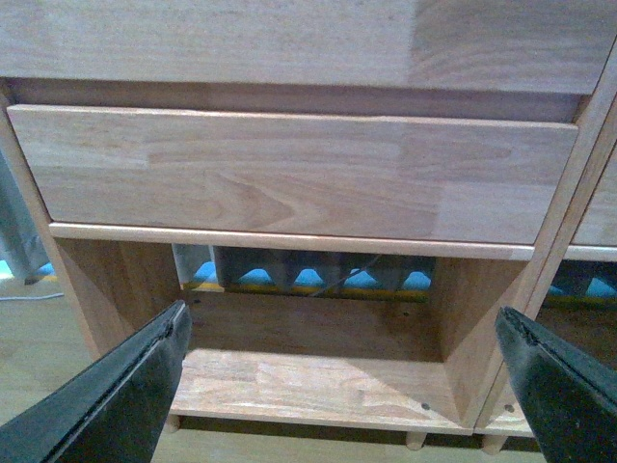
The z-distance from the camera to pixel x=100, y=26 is 13 in.
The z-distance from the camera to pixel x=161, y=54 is 13 in.
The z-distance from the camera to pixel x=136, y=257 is 26 in.
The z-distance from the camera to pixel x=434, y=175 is 15 in.
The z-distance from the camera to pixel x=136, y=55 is 13 in.
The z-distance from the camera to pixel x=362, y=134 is 14 in.
